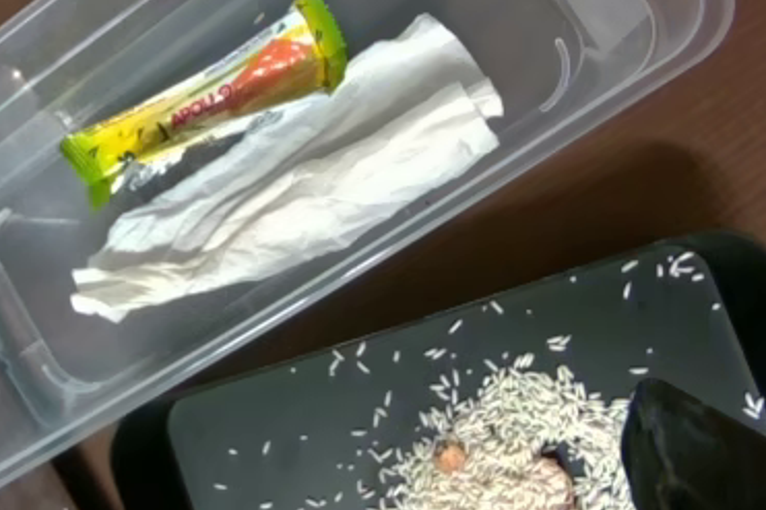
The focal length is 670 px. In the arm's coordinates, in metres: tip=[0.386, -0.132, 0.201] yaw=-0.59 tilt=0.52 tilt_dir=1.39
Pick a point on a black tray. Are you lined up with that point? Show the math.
Black tray: at (711, 329)
Spot straight below the gripper: (390, 289)
Gap right in the image ≈ 0.129 m
Gap up in the image ≈ -0.011 m
Image right, in the arm's axes = (cos(yaw), sin(yaw)) = (cos(-0.59), sin(-0.59)) = (0.831, -0.556)
Image up, in the arm's axes = (-sin(yaw), cos(yaw)) = (0.556, 0.831)
Move = gap right × image right + gap up × image up = 0.129 × (0.831, -0.556) + (-0.011) × (0.556, 0.831) = (0.101, -0.081) m
Goal = tip + move = (0.386, -0.132) + (0.101, -0.081) = (0.487, -0.213) m
Distance to move = √(0.101² + (-0.081)²) = 0.129 m
Lined up (within 0.02 m)? 0.129 ≥ 0.02, so no
